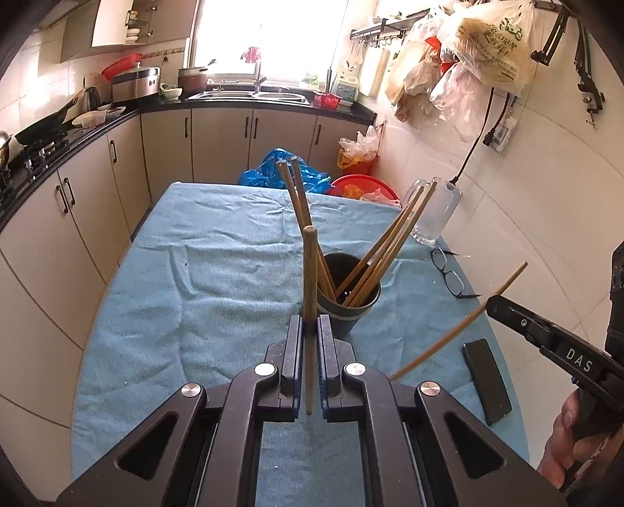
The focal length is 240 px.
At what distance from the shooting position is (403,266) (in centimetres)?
45.2

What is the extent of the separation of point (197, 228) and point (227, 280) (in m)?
0.138

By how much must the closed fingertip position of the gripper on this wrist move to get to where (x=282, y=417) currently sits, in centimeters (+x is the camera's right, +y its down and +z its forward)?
(-0.9, 1.6, -6.6)

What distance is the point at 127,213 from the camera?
110.5cm

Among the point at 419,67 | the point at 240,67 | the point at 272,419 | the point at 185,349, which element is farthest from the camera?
the point at 240,67

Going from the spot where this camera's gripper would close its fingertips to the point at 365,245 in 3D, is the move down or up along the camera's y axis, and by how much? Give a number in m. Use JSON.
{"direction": "up", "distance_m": 0.064}

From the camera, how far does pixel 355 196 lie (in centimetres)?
95.7

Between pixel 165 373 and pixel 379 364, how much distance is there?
11.01 inches

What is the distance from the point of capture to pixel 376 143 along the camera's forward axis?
108.7 centimetres

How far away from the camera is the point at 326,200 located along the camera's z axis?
563 millimetres

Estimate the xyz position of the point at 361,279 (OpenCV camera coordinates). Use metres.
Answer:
(0.061, 0.023, 0.282)

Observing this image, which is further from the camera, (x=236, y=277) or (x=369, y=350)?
(x=236, y=277)

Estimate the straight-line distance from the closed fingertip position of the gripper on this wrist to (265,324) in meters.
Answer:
0.196

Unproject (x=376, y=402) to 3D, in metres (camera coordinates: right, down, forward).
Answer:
(0.020, 0.043, 0.061)

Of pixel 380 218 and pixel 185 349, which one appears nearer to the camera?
pixel 185 349

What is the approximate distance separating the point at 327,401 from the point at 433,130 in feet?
3.195

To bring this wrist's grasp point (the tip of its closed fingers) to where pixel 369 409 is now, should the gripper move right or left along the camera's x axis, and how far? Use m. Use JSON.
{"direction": "right", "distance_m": 0.017}

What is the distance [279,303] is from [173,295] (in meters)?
0.159

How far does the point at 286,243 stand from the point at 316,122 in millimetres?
1098

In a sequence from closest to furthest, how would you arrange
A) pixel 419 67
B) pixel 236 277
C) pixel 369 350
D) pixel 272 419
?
pixel 272 419 → pixel 369 350 → pixel 236 277 → pixel 419 67

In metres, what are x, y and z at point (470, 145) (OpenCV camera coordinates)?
(0.499, -0.357, 0.558)

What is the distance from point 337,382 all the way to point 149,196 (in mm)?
1822

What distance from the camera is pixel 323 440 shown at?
0.215 meters

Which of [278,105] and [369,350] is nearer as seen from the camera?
[369,350]

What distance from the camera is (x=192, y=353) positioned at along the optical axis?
0.255 m

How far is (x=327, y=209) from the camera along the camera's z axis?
539 millimetres

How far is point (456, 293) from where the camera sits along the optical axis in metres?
0.428
